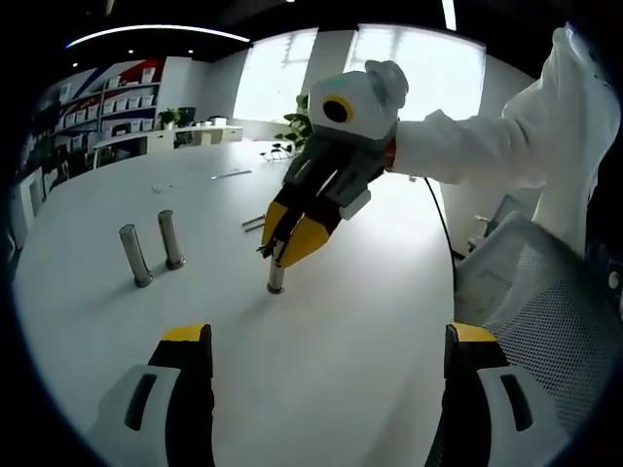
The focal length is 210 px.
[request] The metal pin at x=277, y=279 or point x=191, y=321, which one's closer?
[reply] point x=191, y=321
